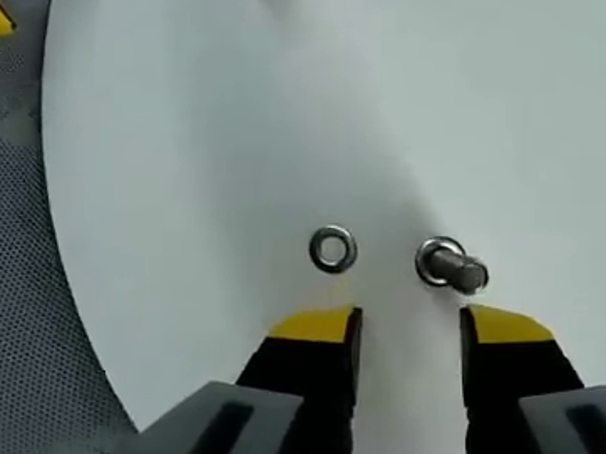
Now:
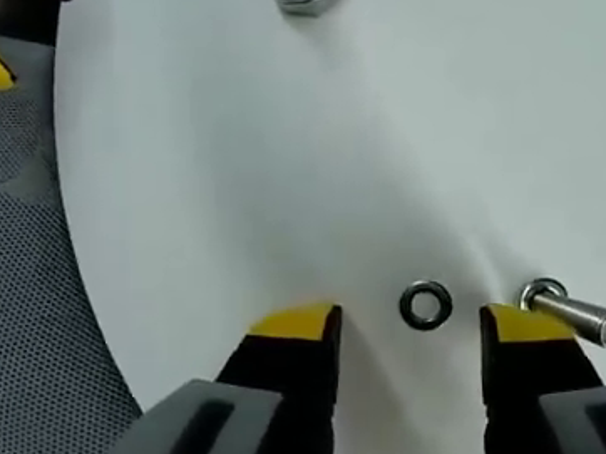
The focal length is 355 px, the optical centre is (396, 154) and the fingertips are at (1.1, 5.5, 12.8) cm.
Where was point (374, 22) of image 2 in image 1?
out of view
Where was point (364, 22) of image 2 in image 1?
out of view
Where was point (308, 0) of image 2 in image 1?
out of view
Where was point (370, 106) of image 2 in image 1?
[323, 75]
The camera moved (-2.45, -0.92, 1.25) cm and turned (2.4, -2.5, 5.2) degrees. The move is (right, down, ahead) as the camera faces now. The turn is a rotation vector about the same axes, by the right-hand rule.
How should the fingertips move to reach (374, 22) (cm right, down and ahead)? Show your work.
Same point in image 1: out of view, so can't triangulate
Depth by eye ≈ 15.8 cm
Right of the camera ≈ -1.1 cm
Down from the camera ≈ -6.2 cm
Offset = (right, down, depth) - fingertips = (-1.1, -6.2, 15.8) - (1.1, 5.5, 12.8) = (-2.2, -11.7, 3.0) cm
Would the fingertips close on that exact spot? no
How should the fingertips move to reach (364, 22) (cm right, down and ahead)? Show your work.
Same point in image 1: out of view, so can't triangulate
Depth by eye ≈ 15.9 cm
Right of the camera ≈ -1.5 cm
Down from the camera ≈ -6.2 cm
Offset = (right, down, depth) - fingertips = (-1.5, -6.2, 15.9) - (1.1, 5.5, 12.8) = (-2.6, -11.7, 3.1) cm
Would the fingertips close on that exact spot? no
